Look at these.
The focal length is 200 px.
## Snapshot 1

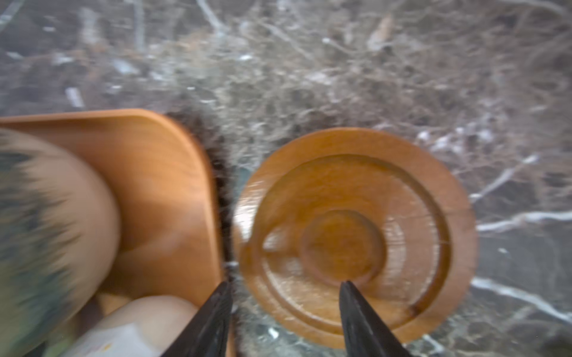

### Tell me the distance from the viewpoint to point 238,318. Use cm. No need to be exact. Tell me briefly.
Roughly 13 cm from the viewpoint.

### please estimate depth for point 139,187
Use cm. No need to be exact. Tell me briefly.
It's 12 cm away.

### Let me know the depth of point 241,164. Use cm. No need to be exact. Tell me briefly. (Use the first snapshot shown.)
It's about 11 cm away.

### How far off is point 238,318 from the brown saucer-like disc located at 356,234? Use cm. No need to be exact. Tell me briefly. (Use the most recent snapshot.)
It comes to 10 cm.

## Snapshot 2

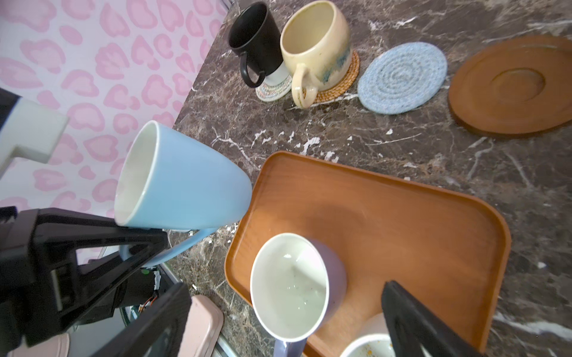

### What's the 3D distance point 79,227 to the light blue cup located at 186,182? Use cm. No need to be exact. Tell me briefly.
Roughly 7 cm.

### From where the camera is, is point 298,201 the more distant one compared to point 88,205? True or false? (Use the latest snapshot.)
False

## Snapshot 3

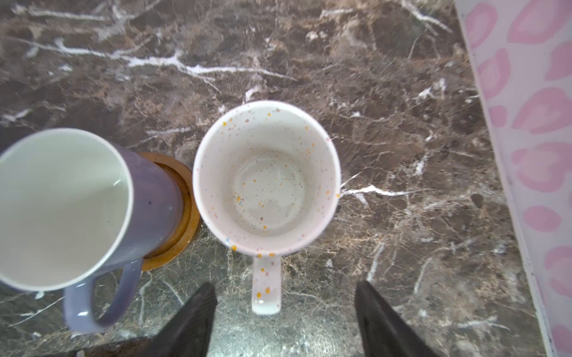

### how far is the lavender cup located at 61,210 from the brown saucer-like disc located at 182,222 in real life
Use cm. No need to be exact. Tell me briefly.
Straight line: 9 cm.

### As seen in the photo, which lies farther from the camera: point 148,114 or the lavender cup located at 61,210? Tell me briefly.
Point 148,114 is more distant.

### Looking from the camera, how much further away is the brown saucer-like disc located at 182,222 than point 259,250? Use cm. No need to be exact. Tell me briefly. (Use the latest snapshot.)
The brown saucer-like disc located at 182,222 is farther by 8 cm.

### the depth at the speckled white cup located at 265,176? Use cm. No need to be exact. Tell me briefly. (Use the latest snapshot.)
I'd estimate 22 cm.

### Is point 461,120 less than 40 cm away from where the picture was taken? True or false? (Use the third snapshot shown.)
True

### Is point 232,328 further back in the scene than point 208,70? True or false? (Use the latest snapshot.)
False

